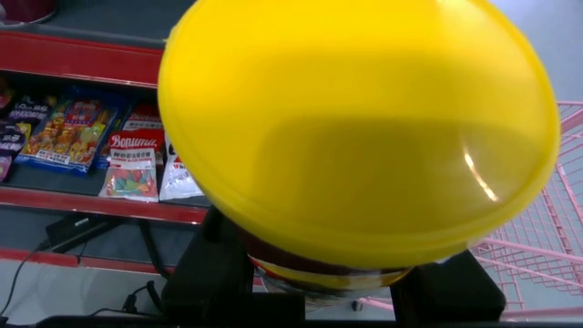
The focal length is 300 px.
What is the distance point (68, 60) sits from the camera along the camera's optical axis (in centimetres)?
31.0

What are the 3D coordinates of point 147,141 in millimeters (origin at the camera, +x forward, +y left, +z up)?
(675, 322, 51)

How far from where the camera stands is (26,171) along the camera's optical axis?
663 millimetres

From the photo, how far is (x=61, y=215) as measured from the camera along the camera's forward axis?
39.49 inches

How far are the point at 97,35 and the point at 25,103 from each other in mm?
642

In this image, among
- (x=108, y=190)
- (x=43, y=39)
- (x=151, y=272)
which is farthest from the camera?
(x=151, y=272)

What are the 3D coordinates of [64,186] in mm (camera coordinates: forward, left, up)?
(654, 495, -48)

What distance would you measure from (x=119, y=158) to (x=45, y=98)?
0.297 metres

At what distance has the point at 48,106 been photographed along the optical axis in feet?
2.427

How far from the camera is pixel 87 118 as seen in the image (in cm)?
71.0

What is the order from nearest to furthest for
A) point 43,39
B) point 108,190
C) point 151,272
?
point 43,39 → point 108,190 → point 151,272

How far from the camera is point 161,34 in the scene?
311mm

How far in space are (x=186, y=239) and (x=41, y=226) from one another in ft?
1.569

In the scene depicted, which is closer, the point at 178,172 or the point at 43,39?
the point at 43,39

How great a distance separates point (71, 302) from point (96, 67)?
987 mm

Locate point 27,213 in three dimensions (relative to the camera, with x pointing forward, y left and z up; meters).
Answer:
(1.008, 0.885, -0.166)

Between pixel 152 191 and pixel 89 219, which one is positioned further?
pixel 89 219

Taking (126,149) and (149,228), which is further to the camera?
(149,228)

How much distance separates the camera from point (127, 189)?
0.650m

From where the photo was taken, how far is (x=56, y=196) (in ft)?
2.136

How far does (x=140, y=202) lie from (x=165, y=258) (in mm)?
412

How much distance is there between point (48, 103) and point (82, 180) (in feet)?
0.830

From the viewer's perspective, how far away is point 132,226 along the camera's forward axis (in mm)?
1021
